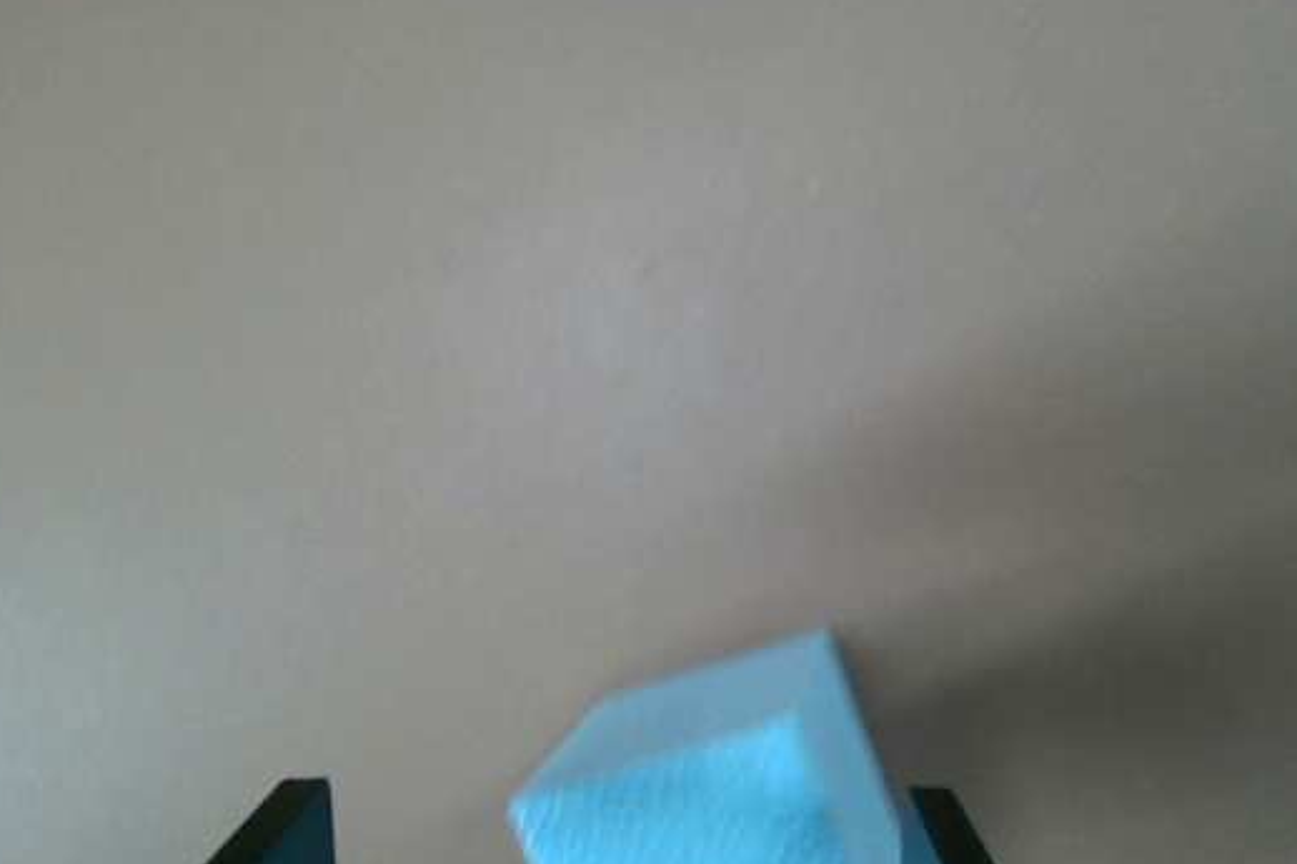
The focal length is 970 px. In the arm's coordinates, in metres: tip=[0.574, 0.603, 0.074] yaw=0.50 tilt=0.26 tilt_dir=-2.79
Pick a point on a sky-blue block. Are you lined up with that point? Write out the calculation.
Sky-blue block: at (709, 830)
Where the gripper would land: (639, 786)
Error right in the picture ≈ 0.014 m
Error up in the picture ≈ -0.006 m
Picture right, in the arm's axes = (cos(yaw), sin(yaw)) = (cos(0.50), sin(0.50)) = (0.878, 0.479)
Picture up, in the arm's axes = (-sin(yaw), cos(yaw)) = (-0.479, 0.878)
Move = error right × picture right + error up × picture up = 0.014 × (0.878, 0.479) + (-0.006) × (-0.479, 0.878) = (0.015, 0.001) m
Goal = tip + move = (0.574, 0.603) + (0.015, 0.001) = (0.589, 0.604) m
Distance to move = √(0.015² + 0.001²) = 0.015 m
Lined up (within 0.02 m)? 0.015 < 0.02, so yes
